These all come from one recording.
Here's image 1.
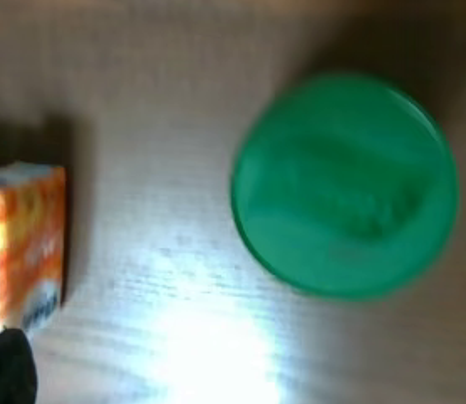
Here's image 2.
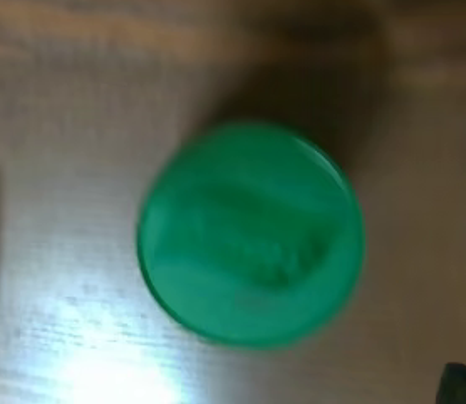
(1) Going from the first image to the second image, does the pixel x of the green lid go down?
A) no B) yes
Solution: B
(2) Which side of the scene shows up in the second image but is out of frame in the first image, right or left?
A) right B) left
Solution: A
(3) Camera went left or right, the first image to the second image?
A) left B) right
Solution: B
